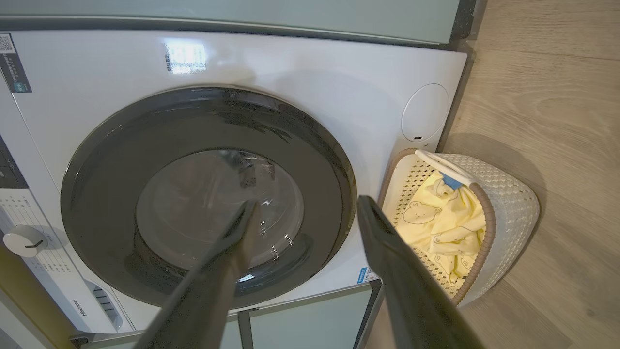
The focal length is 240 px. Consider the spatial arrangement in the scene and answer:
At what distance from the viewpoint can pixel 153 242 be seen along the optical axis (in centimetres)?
41.6

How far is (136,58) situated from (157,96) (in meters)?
0.06

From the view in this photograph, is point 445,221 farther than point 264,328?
No

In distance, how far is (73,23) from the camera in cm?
24.0

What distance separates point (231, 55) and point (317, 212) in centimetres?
28.7

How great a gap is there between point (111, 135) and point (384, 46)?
1.298 ft

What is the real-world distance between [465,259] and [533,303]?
0.383 ft

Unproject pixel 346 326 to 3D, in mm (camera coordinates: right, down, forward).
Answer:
(124, 483, 742)

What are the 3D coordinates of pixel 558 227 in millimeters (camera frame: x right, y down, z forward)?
(362, 73, 316)

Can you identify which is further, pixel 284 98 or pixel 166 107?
pixel 284 98

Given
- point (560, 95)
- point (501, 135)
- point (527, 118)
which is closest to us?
point (560, 95)

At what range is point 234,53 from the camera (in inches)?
11.83

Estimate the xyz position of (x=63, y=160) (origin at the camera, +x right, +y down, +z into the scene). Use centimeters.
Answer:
(-33.0, -2.2, 30.0)

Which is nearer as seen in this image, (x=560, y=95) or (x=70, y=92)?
(x=70, y=92)

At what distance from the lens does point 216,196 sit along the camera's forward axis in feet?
1.36

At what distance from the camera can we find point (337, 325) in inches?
28.32

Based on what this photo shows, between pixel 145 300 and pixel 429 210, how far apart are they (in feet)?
1.87

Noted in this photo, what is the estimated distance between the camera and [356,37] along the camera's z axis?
33.8 cm

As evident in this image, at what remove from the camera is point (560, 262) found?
0.32m

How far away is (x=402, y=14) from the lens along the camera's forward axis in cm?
34.0

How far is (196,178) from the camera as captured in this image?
0.39m

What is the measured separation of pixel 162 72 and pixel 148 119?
0.06 m

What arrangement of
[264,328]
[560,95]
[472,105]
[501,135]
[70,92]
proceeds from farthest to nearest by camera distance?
[264,328], [472,105], [501,135], [560,95], [70,92]
